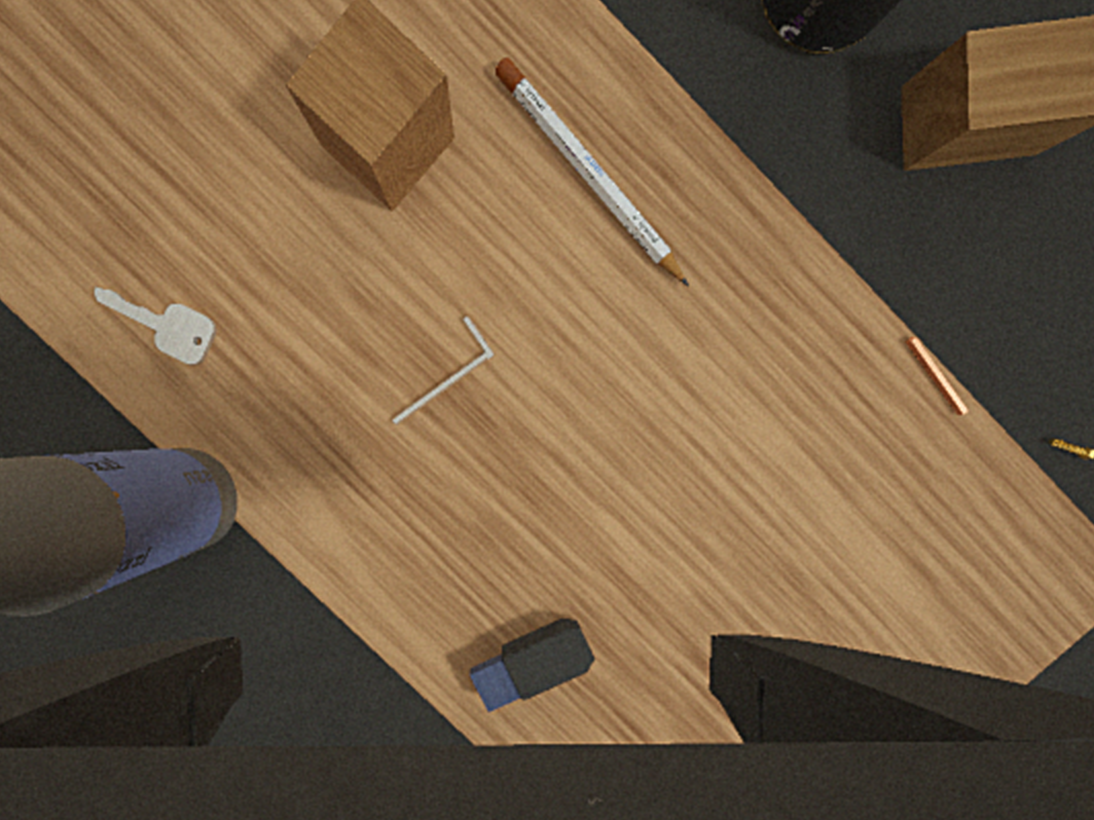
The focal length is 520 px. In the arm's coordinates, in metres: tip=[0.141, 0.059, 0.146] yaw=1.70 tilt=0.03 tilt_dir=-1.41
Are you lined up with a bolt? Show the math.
Bolt: at (1078, 451)
Going straight down, the gripper lands at: (483, 543)
Error right in the picture ≈ 0.260 m
Error up in the picture ≈ 0.042 m
Picture right, in the arm's axes = (cos(yaw), sin(yaw)) = (cos(1.70), sin(1.70)) = (-0.129, 0.992)
Picture up, in the arm's axes = (-sin(yaw), cos(yaw)) = (-0.992, -0.129)
Move = error right × picture right + error up × picture up = 0.260 × (-0.129, 0.992) + 0.042 × (-0.992, -0.129) = (-0.075, 0.253) m
Target = tip + move = (0.141, 0.059) + (-0.075, 0.253) = (0.066, 0.312) m
Distance to move = √((-0.075)² + 0.253²) = 0.264 m
Lined up (within 0.02 m)? 0.264 ≥ 0.02, so no
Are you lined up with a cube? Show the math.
Cube: at (375, 101)
Going straight down, the gripper lands at: (483, 543)
Error right in the picture ≈ -0.037 m
Error up in the picture ≈ 0.167 m
Picture right, in the arm's axes = (cos(yaw), sin(yaw)) = (cos(1.70), sin(1.70)) = (-0.129, 0.992)
Picture up, in the arm's axes = (-sin(yaw), cos(yaw)) = (-0.992, -0.129)
Move = error right × picture right + error up × picture up = -0.037 × (-0.129, 0.992) + 0.167 × (-0.992, -0.129) = (-0.161, -0.058) m
Target = tip + move = (0.141, 0.059) + (-0.161, -0.058) = (-0.020, 0.001) m
Distance to move = √((-0.161)² + (-0.058)²) = 0.171 m
Lined up (within 0.02 m)? 0.171 ≥ 0.02, so no
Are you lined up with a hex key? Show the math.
Hex key: at (455, 377)
Going straight down, the gripper lands at: (483, 543)
Error right in the picture ≈ -0.012 m
Error up in the picture ≈ 0.075 m
Picture right, in the arm's axes = (cos(yaw), sin(yaw)) = (cos(1.70), sin(1.70)) = (-0.129, 0.992)
Picture up, in the arm's axes = (-sin(yaw), cos(yaw)) = (-0.992, -0.129)
Move = error right × picture right + error up × picture up = -0.012 × (-0.129, 0.992) + 0.075 × (-0.992, -0.129) = (-0.073, -0.022) m
Target = tip + move = (0.141, 0.059) + (-0.073, -0.022) = (0.068, 0.037) m
Distance to move = √((-0.073)² + (-0.022)²) = 0.076 m
Lined up (within 0.02 m)? 0.076 ≥ 0.02, so no
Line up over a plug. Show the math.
Plug: at (533, 664)
Going straight down, the gripper lands at: (483, 543)
Error right in the picture ≈ 0.022 m
Error up in the picture ≈ -0.050 m
Picture right, in the arm's axes = (cos(yaw), sin(yaw)) = (cos(1.70), sin(1.70)) = (-0.129, 0.992)
Picture up, in the arm's axes = (-sin(yaw), cos(yaw)) = (-0.992, -0.129)
Move = error right × picture right + error up × picture up = 0.022 × (-0.129, 0.992) + (-0.050) × (-0.992, -0.129) = (0.047, 0.028) m
Target = tip + move = (0.141, 0.059) + (0.047, 0.028) = (0.188, 0.087) m
Distance to move = √(0.047² + 0.028²) = 0.055 m
Lined up before moving (within 0.02 m)? 0.055 ≥ 0.02, so no
